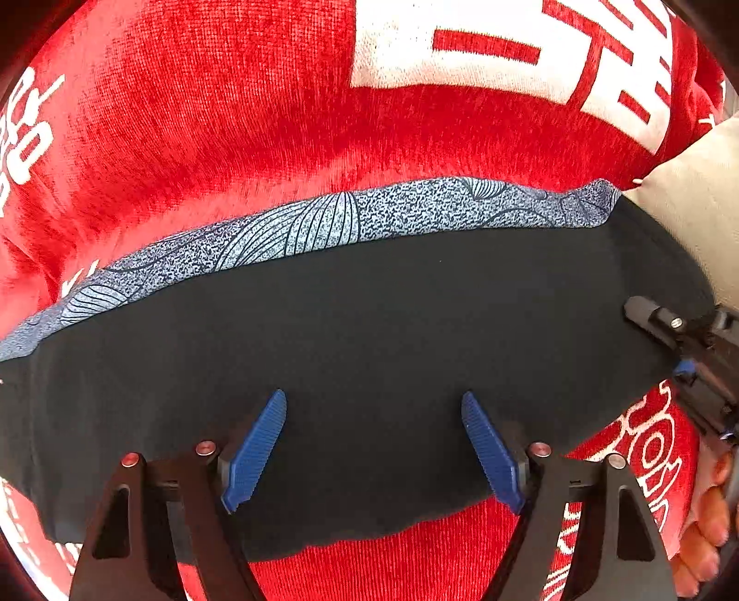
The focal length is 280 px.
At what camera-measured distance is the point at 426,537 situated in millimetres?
104

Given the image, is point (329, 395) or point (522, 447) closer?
point (522, 447)

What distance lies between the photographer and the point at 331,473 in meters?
0.114

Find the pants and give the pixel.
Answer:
[369, 333]

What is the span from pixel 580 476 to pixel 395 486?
80 millimetres

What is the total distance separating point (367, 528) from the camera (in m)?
0.103

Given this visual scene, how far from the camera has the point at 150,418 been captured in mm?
119

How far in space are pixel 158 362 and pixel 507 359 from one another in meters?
0.197

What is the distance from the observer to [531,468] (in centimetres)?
6.9

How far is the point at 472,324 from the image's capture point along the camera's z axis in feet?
0.460

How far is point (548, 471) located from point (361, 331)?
0.337 feet

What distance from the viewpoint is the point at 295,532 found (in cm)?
10.0

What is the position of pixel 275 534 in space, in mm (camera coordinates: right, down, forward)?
(-44, 105, 99)

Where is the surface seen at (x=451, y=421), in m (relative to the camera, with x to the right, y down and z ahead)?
(0.039, 0.052, 0.123)

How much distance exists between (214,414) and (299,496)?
0.195ft

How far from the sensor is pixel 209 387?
13.1 centimetres

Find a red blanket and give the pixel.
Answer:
(231, 128)

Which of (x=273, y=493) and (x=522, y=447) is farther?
(x=273, y=493)
